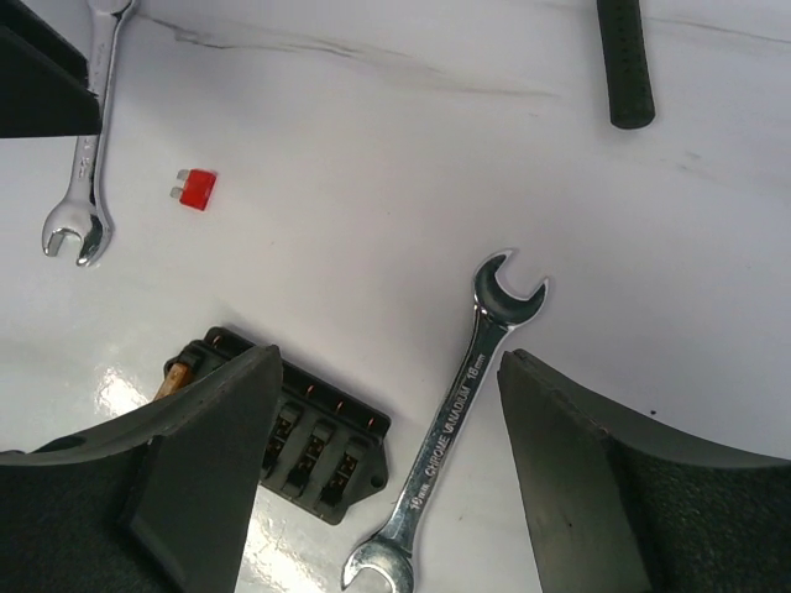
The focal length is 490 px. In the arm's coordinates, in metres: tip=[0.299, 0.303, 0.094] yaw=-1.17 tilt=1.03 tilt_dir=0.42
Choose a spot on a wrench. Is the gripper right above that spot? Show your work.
Wrench: pixel (501, 314)
Going straight down, the gripper lands at: (393, 363)
Offset right in the image ≈ 0.050 m
Offset up in the image ≈ 0.022 m
Image right, in the arm's axes = (cos(yaw), sin(yaw)) = (cos(-1.17), sin(-1.17)) = (0.390, -0.921)
Image up, in the arm's axes = (-sin(yaw), cos(yaw)) = (0.921, 0.390)
Move = offset right * image right + offset up * image up = 0.050 * (0.390, -0.921) + 0.022 * (0.921, 0.390) = (0.040, -0.037) m
Target = tip + move = (0.299, 0.303) + (0.040, -0.037) = (0.339, 0.266) m
Distance to move = sqrt(0.040^2 + (-0.037)^2) = 0.054 m
Lined up (within 0.02 m)? 0.054 >= 0.02, so no
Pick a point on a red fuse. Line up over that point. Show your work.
Red fuse: pixel (193, 194)
Going straight down, the gripper lands at: (393, 363)
Offset right in the image ≈ -0.100 m
Offset up in the image ≈ 0.082 m
Image right, in the arm's axes = (cos(yaw), sin(yaw)) = (cos(-1.17), sin(-1.17)) = (0.390, -0.921)
Image up, in the arm's axes = (-sin(yaw), cos(yaw)) = (0.921, 0.390)
Move = offset right * image right + offset up * image up = -0.100 * (0.390, -0.921) + 0.082 * (0.921, 0.390) = (0.037, 0.124) m
Target = tip + move = (0.299, 0.303) + (0.037, 0.124) = (0.336, 0.427) m
Distance to move = sqrt(0.037^2 + 0.124^2) = 0.129 m
Lined up to begin with (within 0.02 m)? 0.129 >= 0.02, so no
